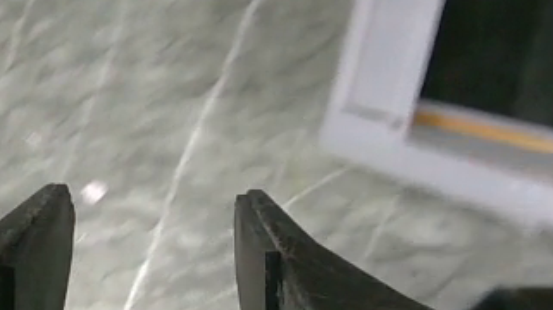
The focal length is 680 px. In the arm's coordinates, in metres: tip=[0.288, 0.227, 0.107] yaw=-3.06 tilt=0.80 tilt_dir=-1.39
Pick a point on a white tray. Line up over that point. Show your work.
White tray: pixel (381, 57)
Where the gripper would land: (196, 142)
Error right in the image: about 0.058 m
Error up in the image: about 0.031 m
Image right, in the arm's axes = (cos(yaw), sin(yaw)) = (cos(-3.06), sin(-3.06)) = (-0.997, -0.082)
Image up, in the arm's axes = (-sin(yaw), cos(yaw)) = (0.082, -0.997)
Move = error right * image right + error up * image up = 0.058 * (-0.997, -0.082) + 0.031 * (0.082, -0.997) = (-0.055, -0.036) m
New position = tip + move = (0.288, 0.227) + (-0.055, -0.036) = (0.233, 0.191) m
Distance to move = sqrt((-0.055)^2 + (-0.036)^2) = 0.066 m
Already lined up (within 0.02 m)? 0.066 >= 0.02, so no
